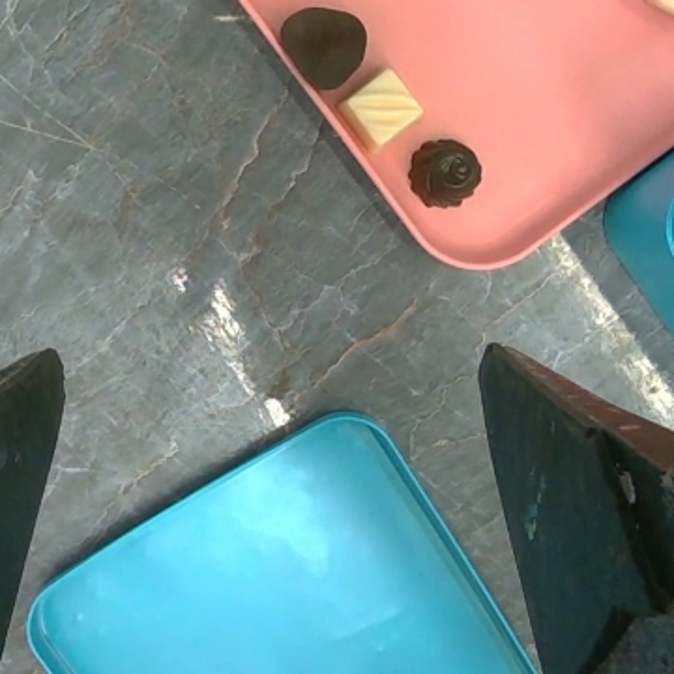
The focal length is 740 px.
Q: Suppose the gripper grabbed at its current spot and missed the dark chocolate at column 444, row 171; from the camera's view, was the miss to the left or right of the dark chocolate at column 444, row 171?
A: left
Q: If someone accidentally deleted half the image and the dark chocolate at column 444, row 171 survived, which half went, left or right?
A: left
